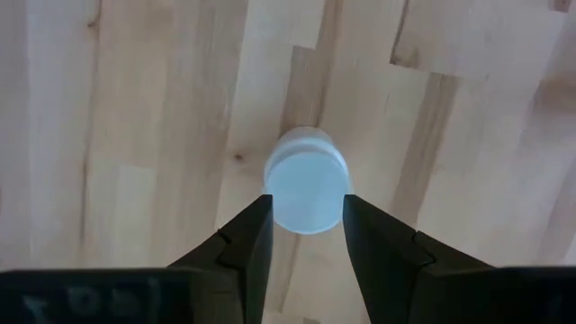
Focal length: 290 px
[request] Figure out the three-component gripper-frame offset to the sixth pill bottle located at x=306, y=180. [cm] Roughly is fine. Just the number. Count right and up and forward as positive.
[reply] (0, 1, 1)
